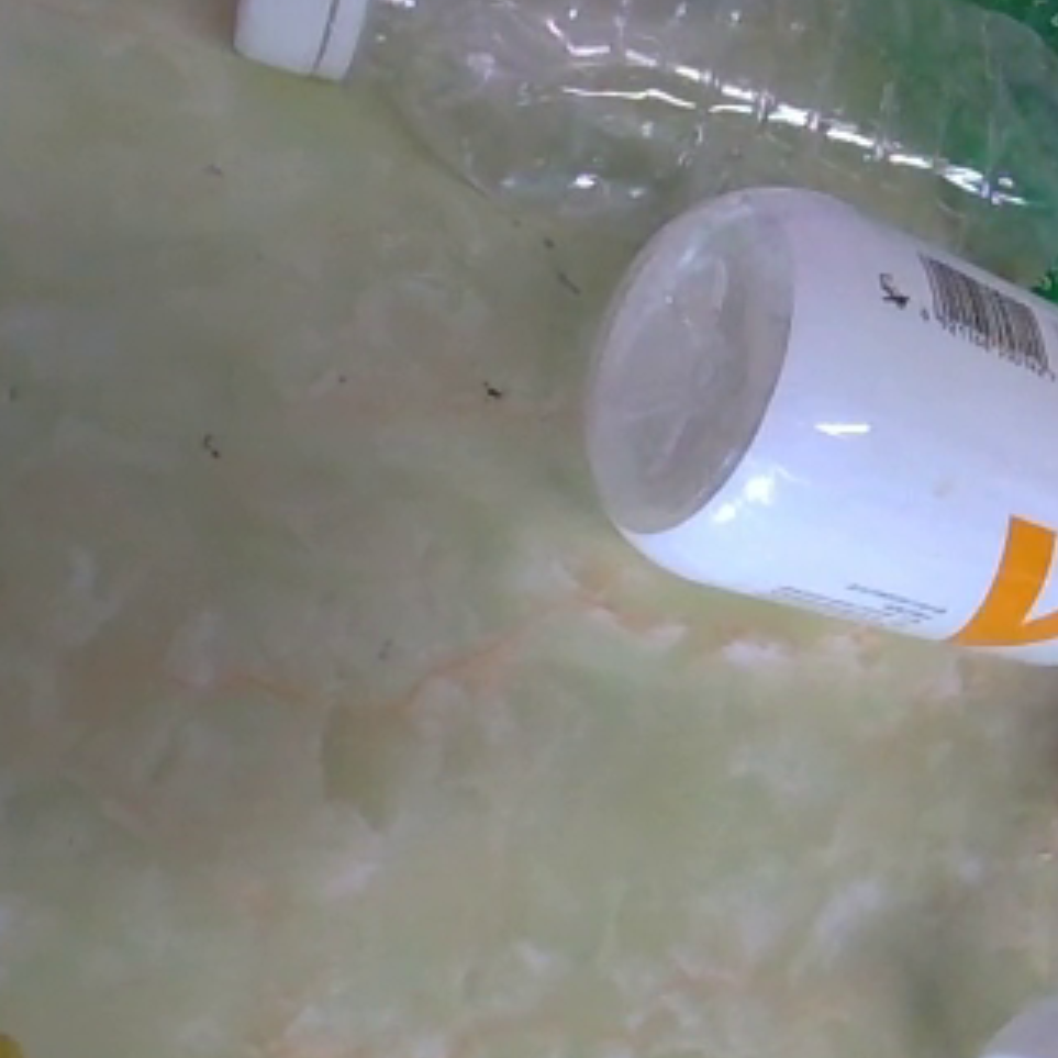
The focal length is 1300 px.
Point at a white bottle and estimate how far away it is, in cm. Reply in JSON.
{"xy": [904, 440], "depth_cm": 19.7}
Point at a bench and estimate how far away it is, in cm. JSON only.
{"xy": [84, 654], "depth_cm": 18.9}
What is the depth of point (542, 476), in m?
0.237
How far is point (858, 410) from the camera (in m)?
0.192
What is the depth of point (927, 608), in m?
0.224
